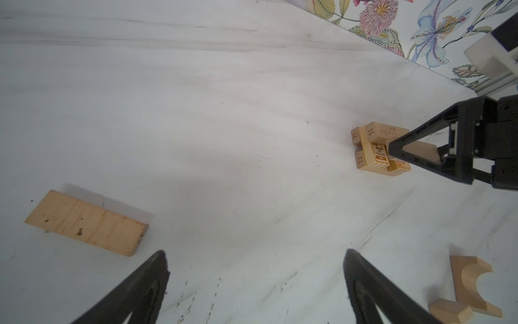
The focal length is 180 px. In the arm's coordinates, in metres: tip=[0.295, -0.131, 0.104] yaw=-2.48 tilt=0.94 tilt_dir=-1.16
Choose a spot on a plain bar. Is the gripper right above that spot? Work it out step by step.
Plain bar: pixel (86, 222)
Going straight down, the gripper lands at: (222, 255)
Gap right in the image ≈ -0.111 m
Gap up in the image ≈ 0.024 m
Image right, in the arm's axes = (cos(yaw), sin(yaw)) = (cos(-2.48), sin(-2.48)) = (-0.789, -0.614)
Image up, in the arm's axes = (-sin(yaw), cos(yaw)) = (0.614, -0.789)
Move = gap right × image right + gap up × image up = -0.111 × (-0.789, -0.614) + 0.024 × (0.614, -0.789) = (0.102, 0.049) m
Goal = tip + move = (0.295, -0.131) + (0.102, 0.049) = (0.397, -0.082) m
Length of the move = √(0.102² + 0.049²) = 0.113 m
Lined up (within 0.02 m)? 0.113 ≥ 0.02, so no
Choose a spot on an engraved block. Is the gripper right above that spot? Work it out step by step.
Engraved block: pixel (384, 132)
Going straight down, the gripper lands at: (222, 255)
Gap right in the image ≈ 0.213 m
Gap up in the image ≈ 0.145 m
Image right, in the arm's axes = (cos(yaw), sin(yaw)) = (cos(-2.48), sin(-2.48)) = (-0.789, -0.614)
Image up, in the arm's axes = (-sin(yaw), cos(yaw)) = (0.614, -0.789)
Move = gap right × image right + gap up × image up = 0.213 × (-0.789, -0.614) + 0.145 × (0.614, -0.789) = (-0.079, -0.245) m
Goal = tip + move = (0.295, -0.131) + (-0.079, -0.245) = (0.216, -0.376) m
Length of the move = √((-0.079)² + (-0.245)²) = 0.257 m
Lined up (within 0.02 m)? 0.257 ≥ 0.02, so no
